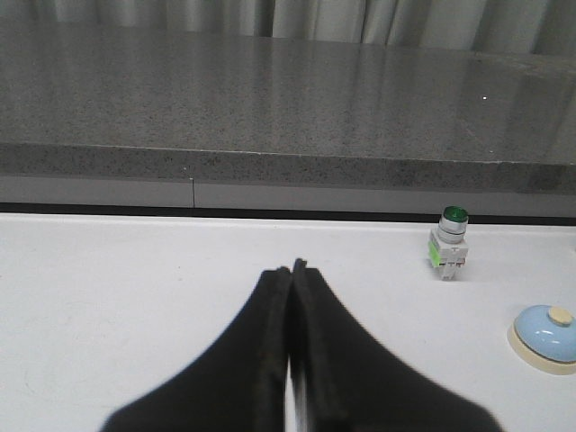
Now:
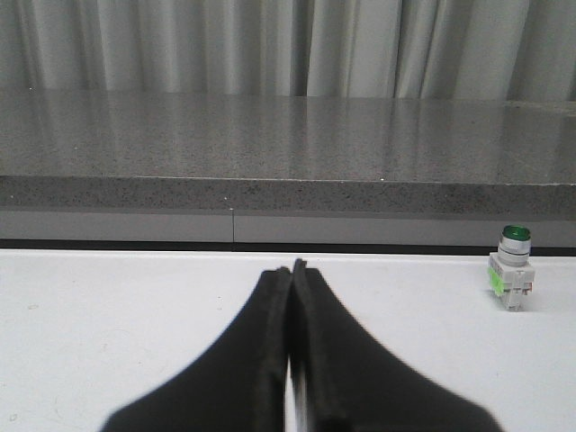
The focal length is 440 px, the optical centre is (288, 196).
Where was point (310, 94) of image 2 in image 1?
[275, 35]
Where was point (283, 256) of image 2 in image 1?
[243, 222]
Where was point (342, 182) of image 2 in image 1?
[300, 156]
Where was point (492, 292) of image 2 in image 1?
[430, 263]
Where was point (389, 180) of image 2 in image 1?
[345, 154]
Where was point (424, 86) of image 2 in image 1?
[392, 32]
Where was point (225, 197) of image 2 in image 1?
[184, 167]
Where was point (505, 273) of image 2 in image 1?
[442, 249]
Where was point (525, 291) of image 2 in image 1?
[458, 264]
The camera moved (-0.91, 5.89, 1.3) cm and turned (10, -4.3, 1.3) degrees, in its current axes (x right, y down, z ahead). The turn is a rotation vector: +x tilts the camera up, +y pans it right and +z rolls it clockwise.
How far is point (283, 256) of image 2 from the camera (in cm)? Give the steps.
Same point in image 1: (243, 222)
Lens distortion: small
Without the rotation = (243, 222) rotated by (-10, 4.3, -1.3) degrees = (277, 301)
Parallax in y = 301 - 256 = 45 px
Pixels from centre = 301 - 196 = 105 px
Depth = (focal length * move down - pixels from centre * move ahead) / parallax = (440 * 5.89 - 105 * 1.3) / 45 = (2591.6 - 136.5) / 45 = 2455.1 / 45 = 54.6 cm
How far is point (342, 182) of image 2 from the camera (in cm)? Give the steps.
Same point in image 1: (300, 156)
Lens distortion: small
Without the rotation = (300, 156) rotated by (-10, 4.3, -1.3) degrees = (333, 232)
Parallax in y = 232 - 182 = 50 px
Pixels from centre = 232 - 196 = 36 px
Depth = (focal length * move down - pixels from centre * move ahead) / parallax = (440 * 5.89 - 36 * 1.3) / 50 = (2591.6 - 46.8) / 50 = 2544.8 / 50 = 50.9 cm
